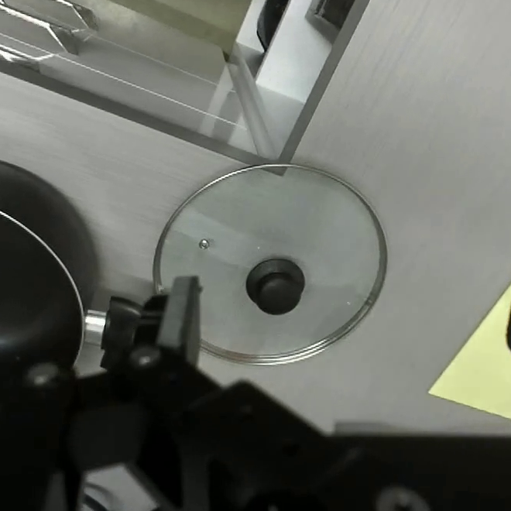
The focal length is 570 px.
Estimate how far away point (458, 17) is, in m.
0.505
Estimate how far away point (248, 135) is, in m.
0.622
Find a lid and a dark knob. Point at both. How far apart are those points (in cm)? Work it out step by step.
Lid: pixel (277, 237), depth ≈ 59.4 cm
Dark knob: pixel (277, 281), depth ≈ 57.1 cm
Gap across the image ≈ 4.4 cm
Depth gap = 59.4 - 57.1 = 2.3 cm
Total distance = √(gap across the image² + depth gap²) = √(4.4² + 2.3²) = 5.0 cm
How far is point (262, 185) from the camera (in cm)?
56.4
